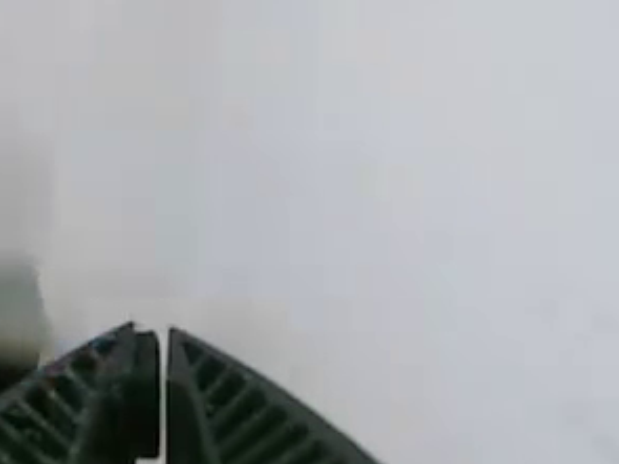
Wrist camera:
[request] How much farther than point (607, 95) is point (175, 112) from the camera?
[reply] 3 ft
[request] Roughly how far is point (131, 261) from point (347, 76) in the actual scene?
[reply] 2 ft
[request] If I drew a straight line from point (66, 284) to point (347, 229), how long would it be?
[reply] 3 ft
